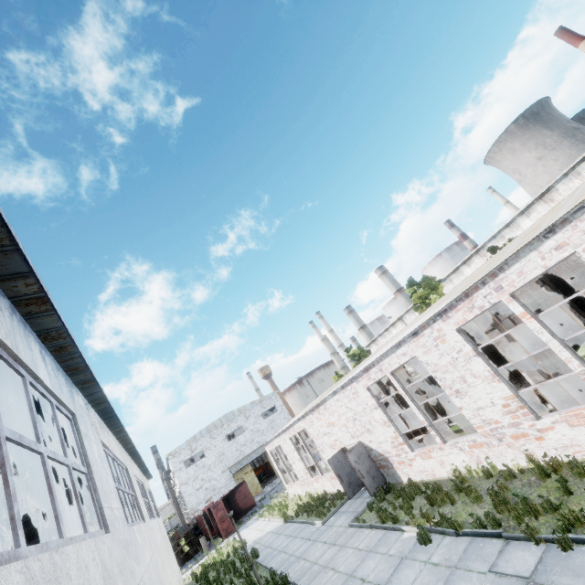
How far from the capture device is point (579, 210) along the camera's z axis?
6.31 m

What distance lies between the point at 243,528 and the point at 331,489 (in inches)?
547

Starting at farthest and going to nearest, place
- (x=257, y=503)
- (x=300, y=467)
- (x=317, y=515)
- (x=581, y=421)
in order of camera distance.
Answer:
(x=257, y=503) → (x=300, y=467) → (x=317, y=515) → (x=581, y=421)

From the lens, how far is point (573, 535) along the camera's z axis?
5.66 metres

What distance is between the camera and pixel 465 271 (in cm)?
4141

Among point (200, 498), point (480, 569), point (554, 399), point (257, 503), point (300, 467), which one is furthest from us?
point (200, 498)

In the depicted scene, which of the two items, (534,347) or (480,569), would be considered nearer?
(480,569)

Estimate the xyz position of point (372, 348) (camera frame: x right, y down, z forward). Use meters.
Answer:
(16.64, 11.69, 60.84)

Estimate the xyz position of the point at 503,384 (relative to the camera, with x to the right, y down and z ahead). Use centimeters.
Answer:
(625, 272, 867)

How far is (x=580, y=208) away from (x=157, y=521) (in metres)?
24.0

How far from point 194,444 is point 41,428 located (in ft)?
139

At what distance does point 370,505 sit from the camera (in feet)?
42.2

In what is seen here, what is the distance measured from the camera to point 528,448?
863 centimetres

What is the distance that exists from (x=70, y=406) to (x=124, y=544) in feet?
9.26

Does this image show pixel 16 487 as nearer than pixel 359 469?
Yes

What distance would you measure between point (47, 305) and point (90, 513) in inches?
136

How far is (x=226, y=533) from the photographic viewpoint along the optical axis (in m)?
27.9

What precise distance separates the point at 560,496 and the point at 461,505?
3.05 metres

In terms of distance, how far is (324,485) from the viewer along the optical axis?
20375mm

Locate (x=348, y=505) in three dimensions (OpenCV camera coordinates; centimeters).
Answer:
(295, 1119, 1534)

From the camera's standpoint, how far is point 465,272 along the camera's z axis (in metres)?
41.5

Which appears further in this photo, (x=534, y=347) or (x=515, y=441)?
(x=534, y=347)

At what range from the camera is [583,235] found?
6371mm
